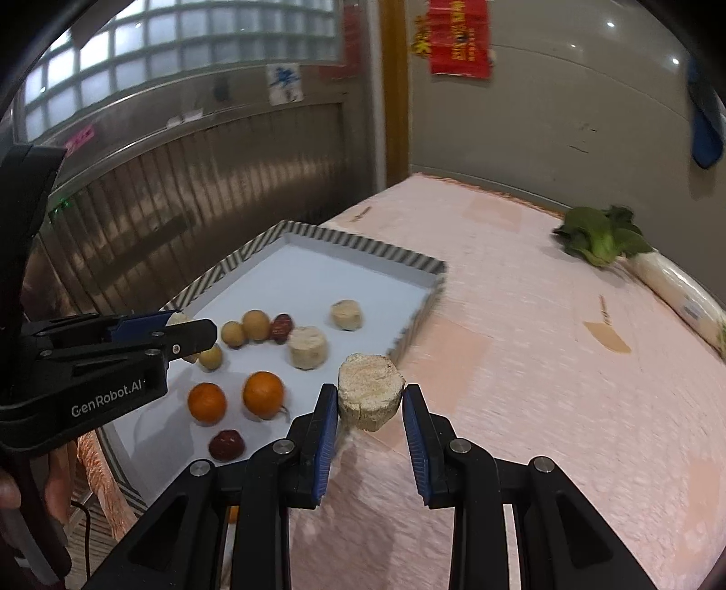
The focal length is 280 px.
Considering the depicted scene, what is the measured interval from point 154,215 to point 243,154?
180 millimetres

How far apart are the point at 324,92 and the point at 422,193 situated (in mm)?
303

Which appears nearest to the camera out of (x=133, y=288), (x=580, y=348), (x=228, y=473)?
(x=228, y=473)

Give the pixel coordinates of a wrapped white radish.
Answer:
[676, 290]

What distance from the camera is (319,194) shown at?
22.59 inches

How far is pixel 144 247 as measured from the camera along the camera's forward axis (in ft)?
0.991

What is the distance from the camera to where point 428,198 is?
1.576 feet

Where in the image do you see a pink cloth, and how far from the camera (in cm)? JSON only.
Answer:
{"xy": [544, 363], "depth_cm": 21.6}

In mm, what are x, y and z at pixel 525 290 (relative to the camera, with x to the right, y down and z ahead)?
(189, -37, 287)

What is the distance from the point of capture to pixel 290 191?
0.503m

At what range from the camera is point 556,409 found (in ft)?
0.599

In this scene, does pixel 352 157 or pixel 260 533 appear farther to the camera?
pixel 352 157

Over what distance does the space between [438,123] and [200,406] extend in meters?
0.804

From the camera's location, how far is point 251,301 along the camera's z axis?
0.287 metres

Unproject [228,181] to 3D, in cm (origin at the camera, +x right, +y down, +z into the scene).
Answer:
(-22.5, -23.3, 38.1)

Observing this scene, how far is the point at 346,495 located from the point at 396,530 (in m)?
0.040

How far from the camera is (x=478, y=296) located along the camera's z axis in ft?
0.921

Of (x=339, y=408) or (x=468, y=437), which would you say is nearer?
(x=339, y=408)

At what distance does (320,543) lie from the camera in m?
0.131
